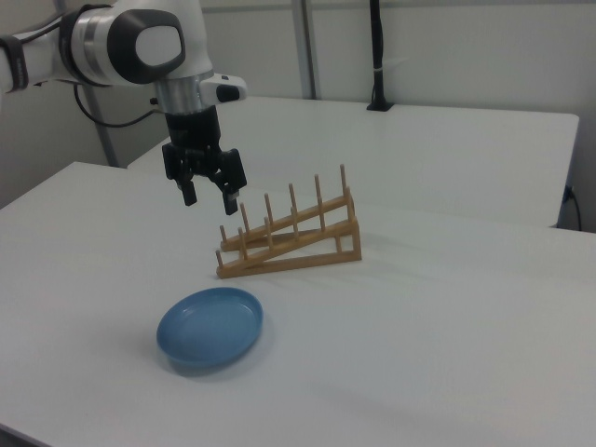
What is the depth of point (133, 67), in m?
0.689
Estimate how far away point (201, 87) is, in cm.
78.4
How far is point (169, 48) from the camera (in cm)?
71.5
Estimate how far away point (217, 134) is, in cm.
83.8
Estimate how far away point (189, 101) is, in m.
0.786
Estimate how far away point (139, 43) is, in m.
0.681
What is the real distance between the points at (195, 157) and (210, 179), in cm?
4.3
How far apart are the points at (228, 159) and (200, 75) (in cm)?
12.3
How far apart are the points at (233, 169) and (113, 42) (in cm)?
24.3
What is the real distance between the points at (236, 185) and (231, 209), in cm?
4.9
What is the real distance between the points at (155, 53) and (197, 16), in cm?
10.3
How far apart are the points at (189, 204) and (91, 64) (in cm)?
28.9
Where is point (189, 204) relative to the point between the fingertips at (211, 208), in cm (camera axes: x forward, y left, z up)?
1.9, 3.9, 0.7
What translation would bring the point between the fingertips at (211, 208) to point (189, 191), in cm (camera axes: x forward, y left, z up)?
1.4, 3.9, 2.8
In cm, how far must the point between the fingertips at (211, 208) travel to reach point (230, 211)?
5.0
